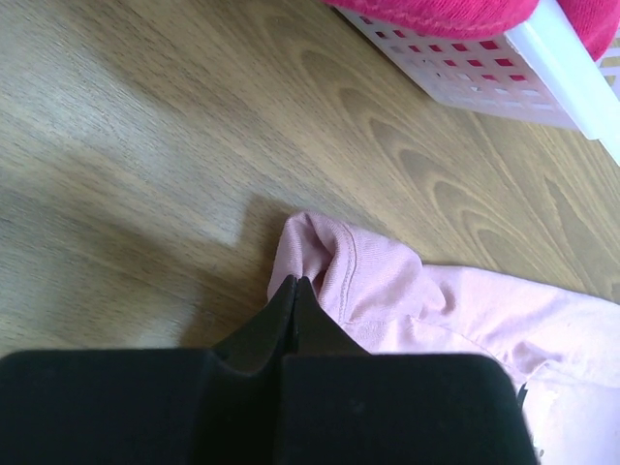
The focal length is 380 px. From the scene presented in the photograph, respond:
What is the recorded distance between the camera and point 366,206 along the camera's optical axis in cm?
20.7

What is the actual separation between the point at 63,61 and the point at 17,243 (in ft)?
0.212

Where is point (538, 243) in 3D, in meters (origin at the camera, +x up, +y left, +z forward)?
(-0.005, -0.183, 0.305)

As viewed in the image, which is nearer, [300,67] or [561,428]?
[300,67]

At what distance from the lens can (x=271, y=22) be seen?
0.165 metres

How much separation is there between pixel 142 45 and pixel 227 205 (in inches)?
2.71

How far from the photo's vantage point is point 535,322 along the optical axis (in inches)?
12.06

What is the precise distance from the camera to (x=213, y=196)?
16.3 centimetres

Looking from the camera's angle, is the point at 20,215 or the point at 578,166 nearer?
the point at 20,215

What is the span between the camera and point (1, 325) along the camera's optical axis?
0.130 meters

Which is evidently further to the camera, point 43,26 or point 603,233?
point 603,233

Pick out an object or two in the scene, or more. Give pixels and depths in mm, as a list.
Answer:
- pink cloth [388,282]: 209 mm

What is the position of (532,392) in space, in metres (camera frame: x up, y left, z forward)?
(-0.135, -0.190, 0.324)

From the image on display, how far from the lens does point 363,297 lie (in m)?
0.201

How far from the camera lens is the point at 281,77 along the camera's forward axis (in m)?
0.171

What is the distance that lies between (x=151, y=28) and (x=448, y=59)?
0.387 ft

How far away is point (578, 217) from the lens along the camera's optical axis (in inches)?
13.23

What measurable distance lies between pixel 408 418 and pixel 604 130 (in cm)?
13.5
